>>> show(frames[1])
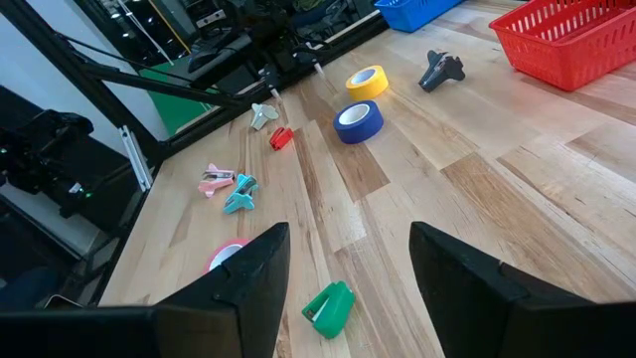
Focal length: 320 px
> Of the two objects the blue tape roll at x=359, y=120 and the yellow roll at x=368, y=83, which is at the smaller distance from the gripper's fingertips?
blue tape roll
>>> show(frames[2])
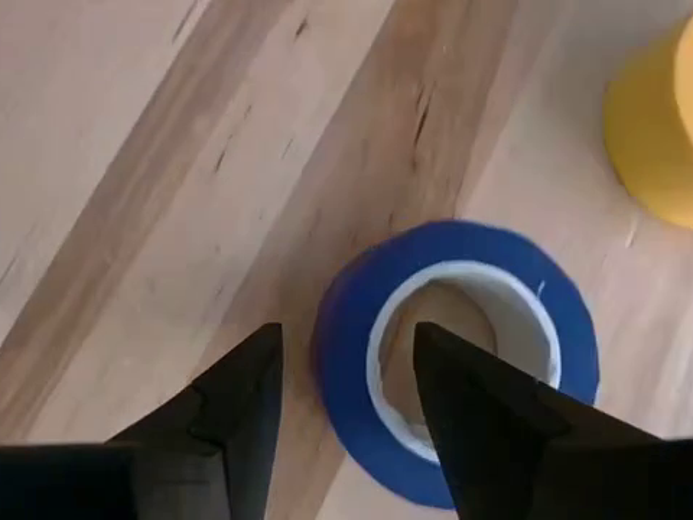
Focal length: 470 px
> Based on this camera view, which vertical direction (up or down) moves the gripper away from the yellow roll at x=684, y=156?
down
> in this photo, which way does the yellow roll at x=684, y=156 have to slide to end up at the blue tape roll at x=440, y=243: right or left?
left
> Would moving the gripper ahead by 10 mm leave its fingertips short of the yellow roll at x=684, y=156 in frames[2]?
yes
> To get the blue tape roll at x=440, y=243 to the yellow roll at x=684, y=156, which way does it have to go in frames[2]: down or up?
up
